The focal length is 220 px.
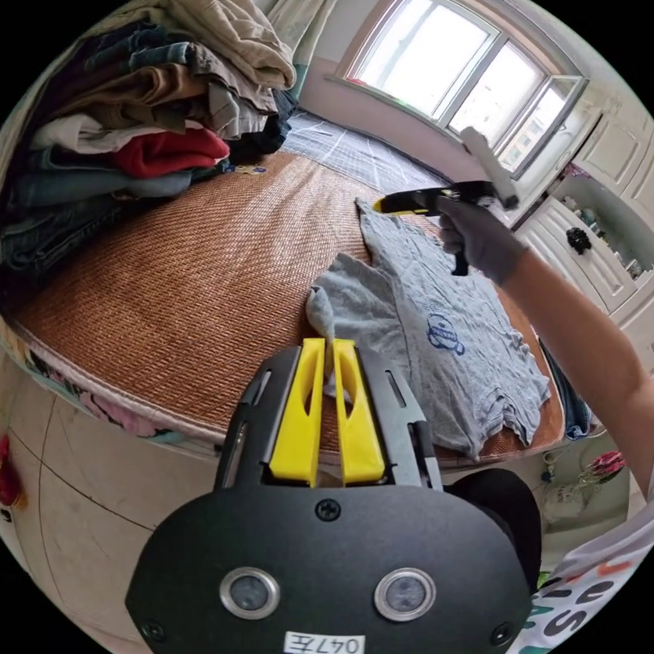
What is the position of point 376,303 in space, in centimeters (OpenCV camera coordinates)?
(10.8, -5.1, 47.1)

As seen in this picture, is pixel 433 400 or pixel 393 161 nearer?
pixel 433 400

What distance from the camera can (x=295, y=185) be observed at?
2.161ft

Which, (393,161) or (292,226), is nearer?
(292,226)

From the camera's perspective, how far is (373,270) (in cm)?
51.4

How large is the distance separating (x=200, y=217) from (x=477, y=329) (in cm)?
83.4

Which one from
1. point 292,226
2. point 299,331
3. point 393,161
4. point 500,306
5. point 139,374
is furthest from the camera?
point 393,161

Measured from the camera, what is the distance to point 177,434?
0.250 m

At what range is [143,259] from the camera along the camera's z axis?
31.0 cm

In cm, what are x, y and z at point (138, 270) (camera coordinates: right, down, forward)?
(-33.1, -10.5, 29.7)

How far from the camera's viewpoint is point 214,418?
26.3 cm

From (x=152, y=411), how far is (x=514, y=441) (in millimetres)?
865

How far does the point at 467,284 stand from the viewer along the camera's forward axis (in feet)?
2.610

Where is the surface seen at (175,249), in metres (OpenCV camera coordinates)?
(-0.283, -0.148, 0.345)

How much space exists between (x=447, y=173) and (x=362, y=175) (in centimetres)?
294.7

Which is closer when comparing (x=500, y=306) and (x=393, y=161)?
(x=500, y=306)

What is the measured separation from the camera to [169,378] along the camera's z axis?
25.6cm

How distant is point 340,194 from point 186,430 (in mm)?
861

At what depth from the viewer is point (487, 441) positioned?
42.5 centimetres

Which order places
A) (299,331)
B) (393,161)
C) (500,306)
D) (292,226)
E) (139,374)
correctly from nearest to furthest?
(139,374)
(299,331)
(292,226)
(500,306)
(393,161)

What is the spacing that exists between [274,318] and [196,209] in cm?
34.1

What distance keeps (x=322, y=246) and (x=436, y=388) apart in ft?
1.355

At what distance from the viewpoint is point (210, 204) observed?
1.463 ft
